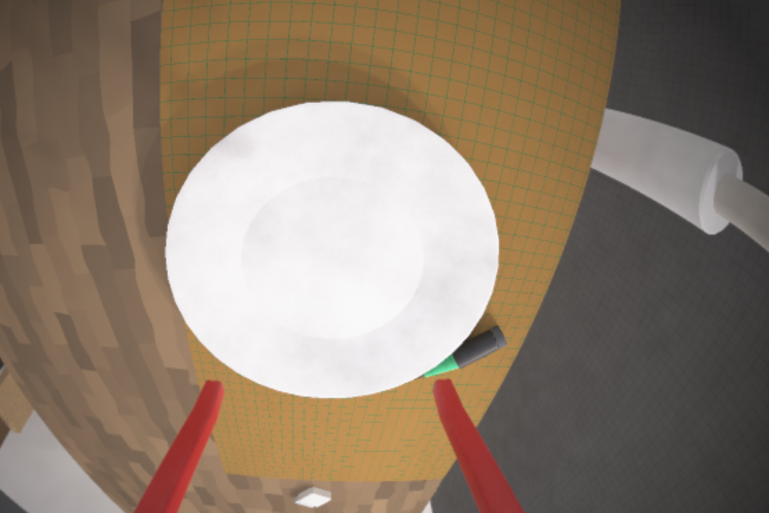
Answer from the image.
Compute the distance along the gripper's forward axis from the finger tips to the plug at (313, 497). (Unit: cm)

Approx. 9.0 cm

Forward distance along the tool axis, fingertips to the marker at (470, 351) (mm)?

Approx. 92 mm

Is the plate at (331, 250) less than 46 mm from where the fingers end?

No

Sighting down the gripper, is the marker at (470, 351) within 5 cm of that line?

No

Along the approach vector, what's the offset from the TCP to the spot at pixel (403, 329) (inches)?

Approx. 3.9 in

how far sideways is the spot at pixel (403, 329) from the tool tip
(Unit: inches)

Right 2.2 in

